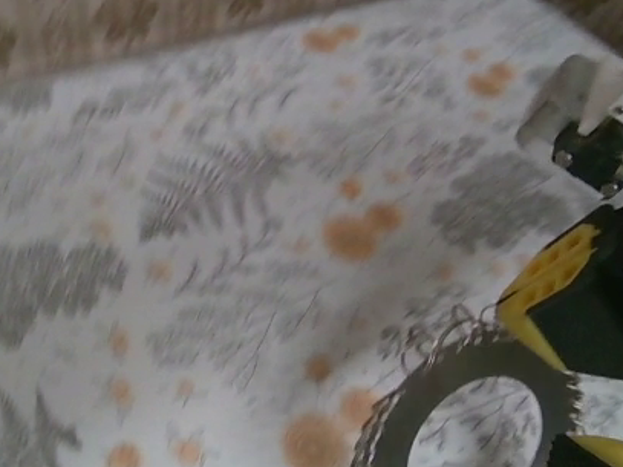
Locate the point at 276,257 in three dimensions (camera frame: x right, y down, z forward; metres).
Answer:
(-0.028, 0.019, 0.455)

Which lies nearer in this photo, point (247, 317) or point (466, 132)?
point (247, 317)

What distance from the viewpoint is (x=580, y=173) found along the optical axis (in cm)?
21.4

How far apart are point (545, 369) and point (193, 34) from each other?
0.493 m

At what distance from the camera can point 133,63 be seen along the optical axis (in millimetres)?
565

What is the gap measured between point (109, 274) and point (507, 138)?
409 millimetres

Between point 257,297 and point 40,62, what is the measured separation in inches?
12.93

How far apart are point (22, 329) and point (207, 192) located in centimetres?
18.0

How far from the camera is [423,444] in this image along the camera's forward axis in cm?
38.8

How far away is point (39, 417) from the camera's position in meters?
0.341

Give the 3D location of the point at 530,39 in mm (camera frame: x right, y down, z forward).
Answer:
(260, -232, 744)

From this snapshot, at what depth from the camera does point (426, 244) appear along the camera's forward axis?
1.635ft

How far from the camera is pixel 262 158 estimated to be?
520 mm

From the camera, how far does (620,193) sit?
237mm

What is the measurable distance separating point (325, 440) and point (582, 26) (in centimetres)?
71.1

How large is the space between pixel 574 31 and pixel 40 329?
71.5cm

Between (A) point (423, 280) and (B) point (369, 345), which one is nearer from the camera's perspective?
(B) point (369, 345)

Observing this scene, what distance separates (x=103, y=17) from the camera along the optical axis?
56.0 centimetres

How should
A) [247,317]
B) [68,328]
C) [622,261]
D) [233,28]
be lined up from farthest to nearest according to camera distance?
[233,28] → [247,317] → [68,328] → [622,261]

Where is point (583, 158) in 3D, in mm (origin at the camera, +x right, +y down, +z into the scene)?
(91, -25, 210)

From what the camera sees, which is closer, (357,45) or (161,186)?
(161,186)

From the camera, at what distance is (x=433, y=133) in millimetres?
591

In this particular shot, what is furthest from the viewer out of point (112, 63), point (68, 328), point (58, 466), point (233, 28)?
point (233, 28)
